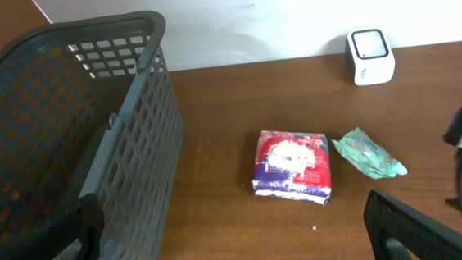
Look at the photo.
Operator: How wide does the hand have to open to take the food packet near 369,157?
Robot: Around 5.5 cm, I'd say.
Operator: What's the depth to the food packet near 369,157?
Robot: I'd estimate 47.5 cm.
